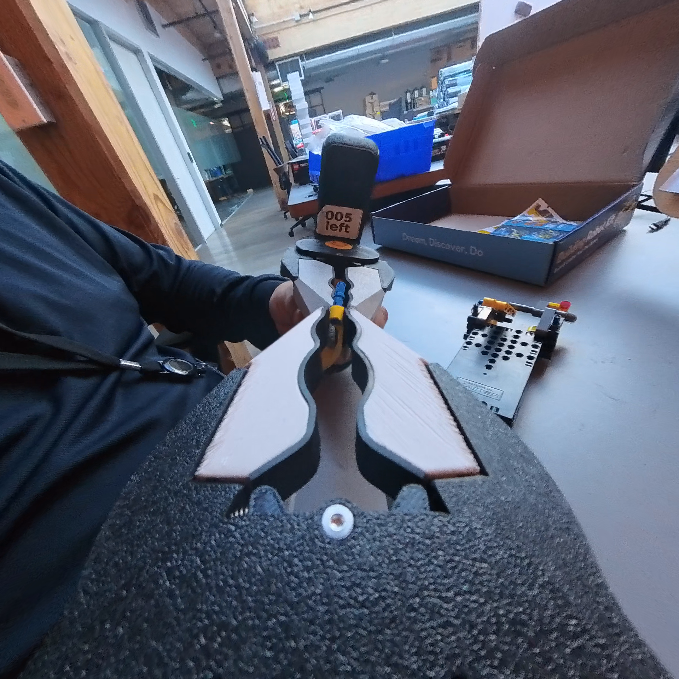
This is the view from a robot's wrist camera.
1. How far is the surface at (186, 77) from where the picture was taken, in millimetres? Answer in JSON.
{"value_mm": 4476}
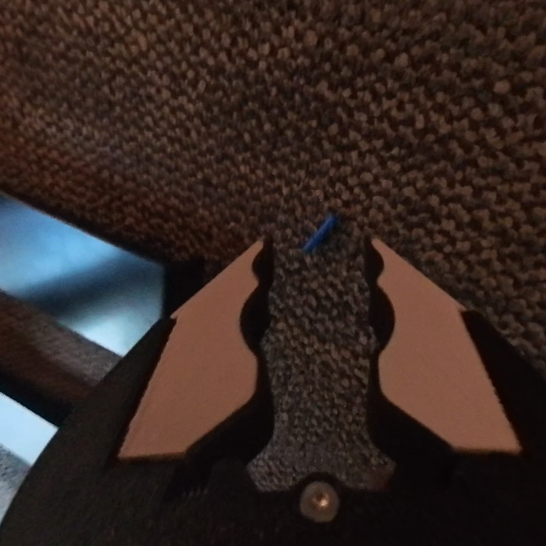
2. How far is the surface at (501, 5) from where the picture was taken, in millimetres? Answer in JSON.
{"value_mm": 114}
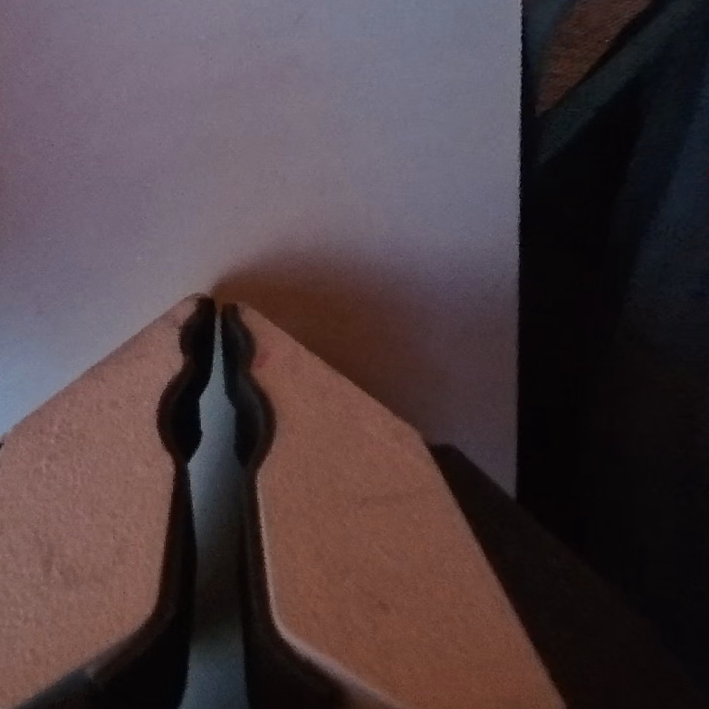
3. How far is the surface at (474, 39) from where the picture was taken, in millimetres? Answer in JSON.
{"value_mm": 187}
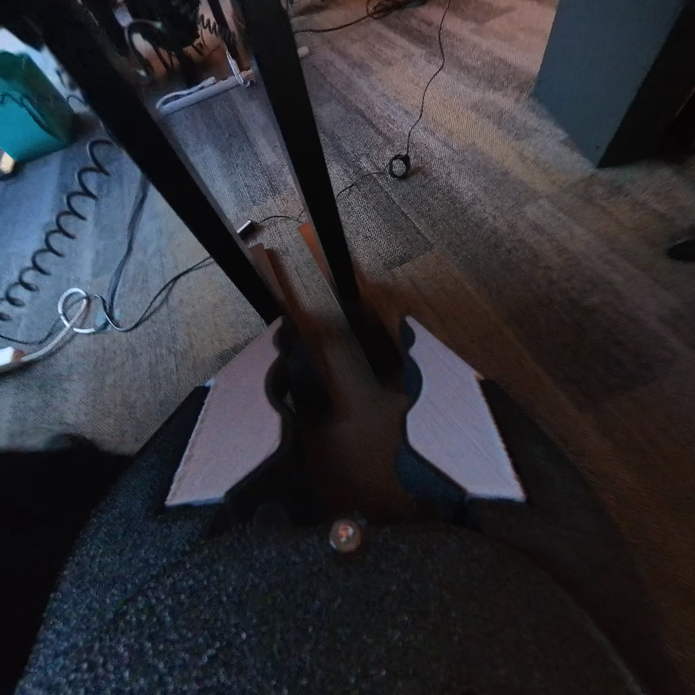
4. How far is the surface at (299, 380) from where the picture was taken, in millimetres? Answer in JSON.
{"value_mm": 438}
